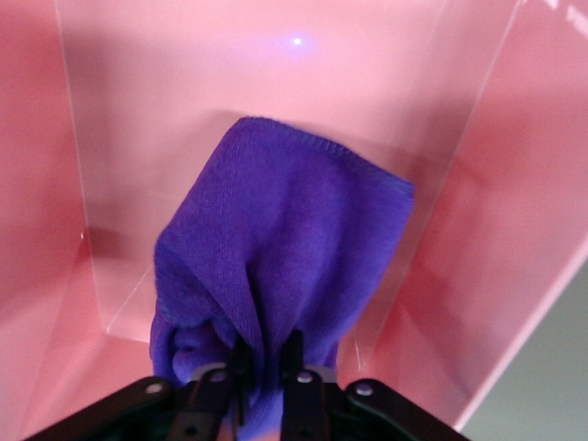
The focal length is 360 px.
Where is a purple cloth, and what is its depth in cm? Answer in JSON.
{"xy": [278, 243], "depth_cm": 15.0}
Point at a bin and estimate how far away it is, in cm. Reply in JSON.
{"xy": [457, 94], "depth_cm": 19.0}
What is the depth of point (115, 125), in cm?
20.2
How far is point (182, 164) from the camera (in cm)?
21.4
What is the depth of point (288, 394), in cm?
10.8
